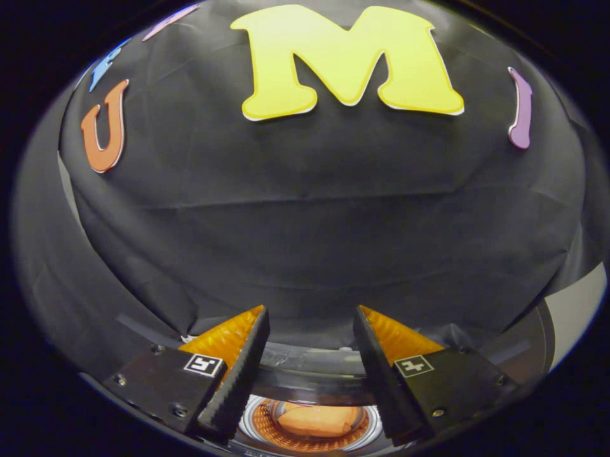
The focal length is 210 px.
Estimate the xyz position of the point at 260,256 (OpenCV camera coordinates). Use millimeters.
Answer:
(-106, 74, 470)

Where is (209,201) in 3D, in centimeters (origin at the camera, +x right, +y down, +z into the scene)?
(-20.1, -6.5, 39.3)

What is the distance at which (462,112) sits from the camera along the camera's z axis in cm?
21.8

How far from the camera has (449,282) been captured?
0.461 metres

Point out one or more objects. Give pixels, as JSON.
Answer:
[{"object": "pale grey panel", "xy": [580, 308]}]

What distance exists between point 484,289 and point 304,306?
633mm

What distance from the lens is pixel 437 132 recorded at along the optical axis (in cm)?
26.1

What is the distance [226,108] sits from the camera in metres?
0.270

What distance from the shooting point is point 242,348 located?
0.087 m

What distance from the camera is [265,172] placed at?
344mm

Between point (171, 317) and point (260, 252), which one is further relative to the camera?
point (171, 317)

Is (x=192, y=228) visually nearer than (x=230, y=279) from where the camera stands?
Yes

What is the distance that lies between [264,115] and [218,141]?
101 mm

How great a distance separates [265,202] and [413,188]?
279 millimetres

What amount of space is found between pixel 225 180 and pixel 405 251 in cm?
41.1

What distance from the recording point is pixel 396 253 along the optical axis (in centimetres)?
42.1

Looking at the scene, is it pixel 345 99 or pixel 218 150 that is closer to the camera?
pixel 345 99

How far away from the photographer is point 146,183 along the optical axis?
374mm
